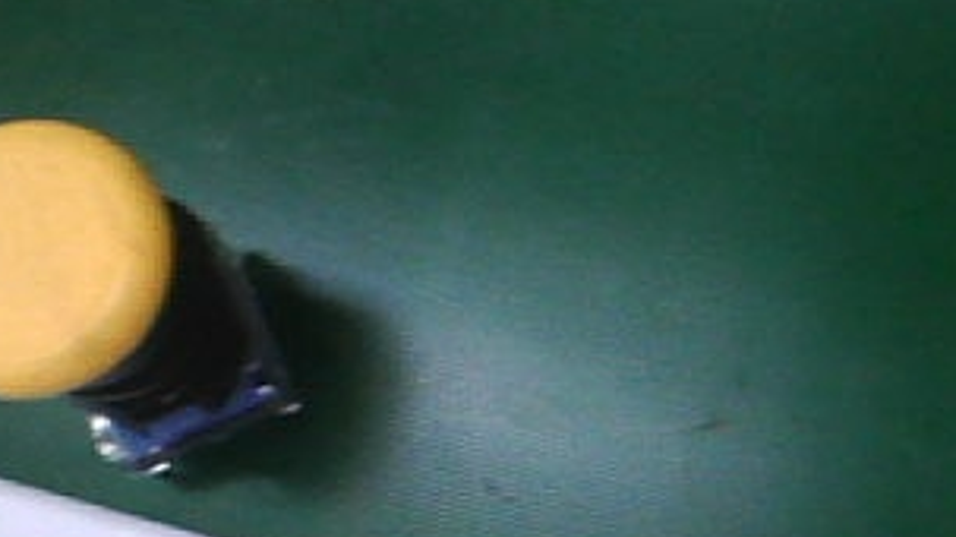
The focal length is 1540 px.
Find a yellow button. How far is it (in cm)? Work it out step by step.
Position in the image: (29, 238)
Opposite edges: (31, 121), (31, 396)
Size in the image = 396 − 121 = 275 px
Physical size ≈ 3.7 cm
Distance = focal length × physical size / size in the image = 1540 × 3.7 / 275 = 20.7 cm
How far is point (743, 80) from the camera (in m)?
0.276
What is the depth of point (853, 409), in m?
0.263
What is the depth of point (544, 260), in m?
0.275
